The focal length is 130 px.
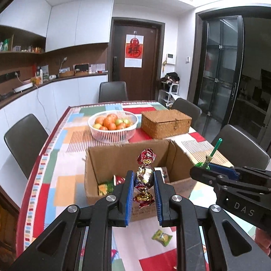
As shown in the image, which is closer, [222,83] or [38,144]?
[38,144]

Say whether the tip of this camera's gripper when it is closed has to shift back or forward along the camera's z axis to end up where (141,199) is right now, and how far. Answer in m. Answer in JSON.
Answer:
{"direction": "back", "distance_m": 0.022}

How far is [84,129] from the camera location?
70.6cm

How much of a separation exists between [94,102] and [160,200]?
2.013 meters

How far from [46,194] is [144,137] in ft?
1.671

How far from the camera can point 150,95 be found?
2552 millimetres

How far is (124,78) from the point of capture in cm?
227.5

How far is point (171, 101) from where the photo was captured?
2129 millimetres

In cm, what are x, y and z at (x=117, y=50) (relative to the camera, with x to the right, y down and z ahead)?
(-36.0, -155.0, 196.0)

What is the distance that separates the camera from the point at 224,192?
0.083 m

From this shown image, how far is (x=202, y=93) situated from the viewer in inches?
67.43

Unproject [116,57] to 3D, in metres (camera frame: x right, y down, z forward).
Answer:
(-0.365, -1.430, 2.029)

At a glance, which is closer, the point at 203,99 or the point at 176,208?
the point at 176,208

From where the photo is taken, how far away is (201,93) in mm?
1731

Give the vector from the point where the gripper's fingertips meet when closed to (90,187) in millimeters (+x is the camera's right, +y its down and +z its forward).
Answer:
(-102, 63, 108)

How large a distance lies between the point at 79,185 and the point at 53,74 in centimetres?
219.5

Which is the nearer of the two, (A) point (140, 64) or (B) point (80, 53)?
(B) point (80, 53)

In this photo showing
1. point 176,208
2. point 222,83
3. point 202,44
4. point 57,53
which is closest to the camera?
point 176,208

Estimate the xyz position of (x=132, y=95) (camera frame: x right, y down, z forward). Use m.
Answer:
(-0.071, -0.809, 2.474)

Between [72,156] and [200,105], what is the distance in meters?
1.926

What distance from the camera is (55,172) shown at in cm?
40.3

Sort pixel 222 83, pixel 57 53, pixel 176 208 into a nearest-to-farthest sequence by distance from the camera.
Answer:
pixel 176 208 < pixel 222 83 < pixel 57 53

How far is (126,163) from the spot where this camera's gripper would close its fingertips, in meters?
0.230

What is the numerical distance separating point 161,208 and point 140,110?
969mm

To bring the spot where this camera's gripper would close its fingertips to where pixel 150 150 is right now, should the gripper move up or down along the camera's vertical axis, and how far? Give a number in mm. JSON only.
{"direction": "up", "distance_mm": 24}

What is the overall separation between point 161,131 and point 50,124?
159.7 cm

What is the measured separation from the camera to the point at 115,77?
2.222 m
